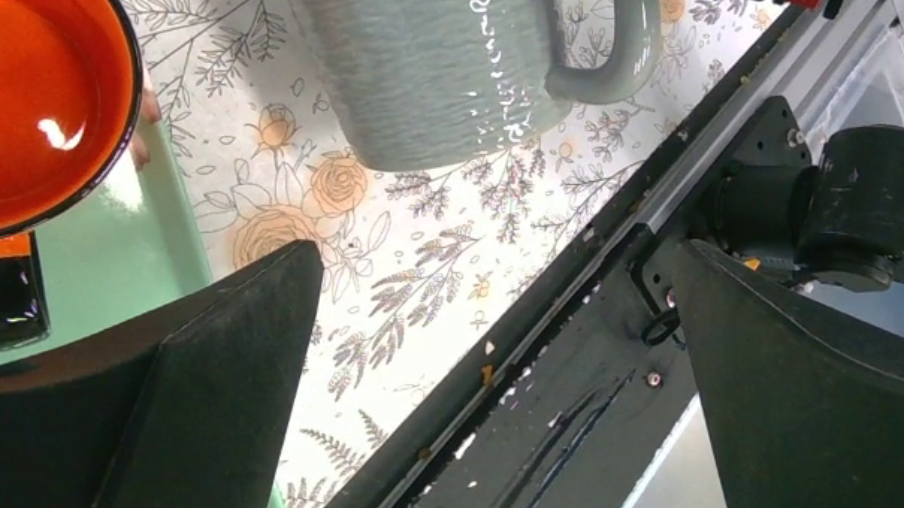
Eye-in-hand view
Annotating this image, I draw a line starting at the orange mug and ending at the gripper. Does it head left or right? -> Right.
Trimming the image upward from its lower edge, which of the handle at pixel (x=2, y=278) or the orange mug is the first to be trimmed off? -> The handle.
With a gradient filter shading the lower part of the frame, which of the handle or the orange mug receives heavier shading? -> The handle.
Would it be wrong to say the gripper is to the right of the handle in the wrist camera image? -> No.
